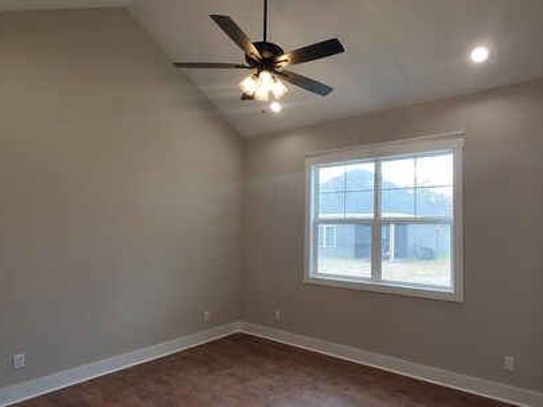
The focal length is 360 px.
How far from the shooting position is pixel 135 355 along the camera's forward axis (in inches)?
158

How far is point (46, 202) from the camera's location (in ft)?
11.3

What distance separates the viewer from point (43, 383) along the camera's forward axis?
11.1ft

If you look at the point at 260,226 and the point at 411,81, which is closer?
the point at 411,81

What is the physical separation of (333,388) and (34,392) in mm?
2604

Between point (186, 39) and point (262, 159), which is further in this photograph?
point (262, 159)

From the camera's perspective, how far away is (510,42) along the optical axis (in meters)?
2.73

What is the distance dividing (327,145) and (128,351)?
124 inches

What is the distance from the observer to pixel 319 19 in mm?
3174

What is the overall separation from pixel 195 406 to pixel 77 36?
3.53 m

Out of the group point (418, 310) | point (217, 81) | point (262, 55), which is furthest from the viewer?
point (217, 81)

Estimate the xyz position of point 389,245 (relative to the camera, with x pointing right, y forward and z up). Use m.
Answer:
(1.30, 3.86, -0.46)

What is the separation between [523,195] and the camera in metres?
2.91

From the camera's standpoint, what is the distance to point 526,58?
2.77 m

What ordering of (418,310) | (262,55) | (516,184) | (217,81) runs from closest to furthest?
(262,55) < (516,184) < (418,310) < (217,81)

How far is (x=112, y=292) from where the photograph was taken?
388 cm

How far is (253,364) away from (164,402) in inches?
40.8

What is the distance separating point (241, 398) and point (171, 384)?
725 millimetres

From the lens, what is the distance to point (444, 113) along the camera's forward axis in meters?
3.41

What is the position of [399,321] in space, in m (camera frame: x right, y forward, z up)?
(1.32, 3.60, -1.21)

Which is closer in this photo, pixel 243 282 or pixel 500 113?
pixel 500 113

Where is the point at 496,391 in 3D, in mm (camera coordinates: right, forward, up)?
(1955, 2964, -1630)

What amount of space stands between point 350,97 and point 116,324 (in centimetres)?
342
